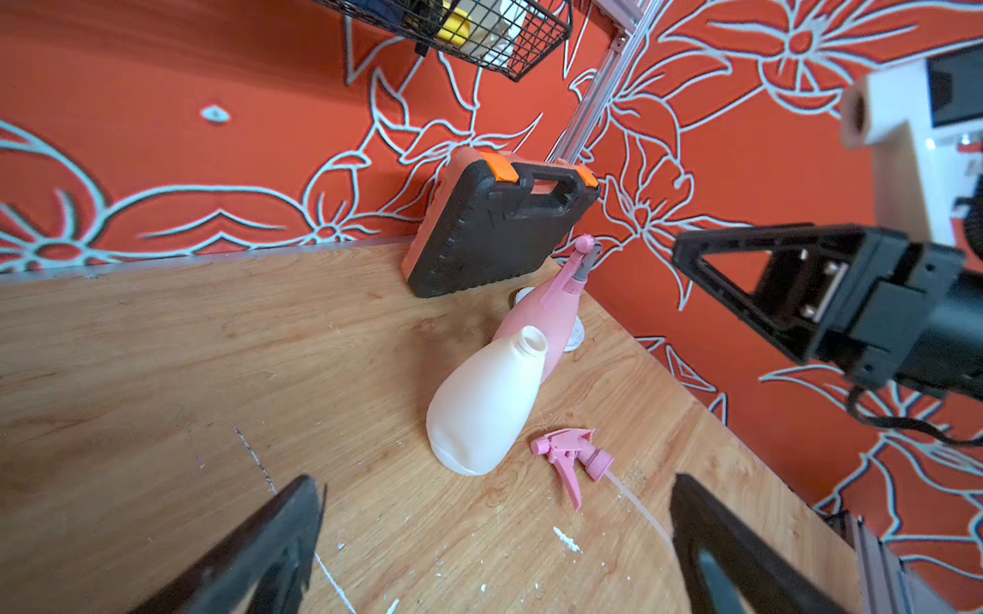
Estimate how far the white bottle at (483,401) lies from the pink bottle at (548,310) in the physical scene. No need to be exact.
12 cm
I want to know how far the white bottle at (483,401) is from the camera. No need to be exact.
27 cm
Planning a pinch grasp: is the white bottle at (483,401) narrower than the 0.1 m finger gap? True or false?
True
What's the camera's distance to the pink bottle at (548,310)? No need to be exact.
36 cm
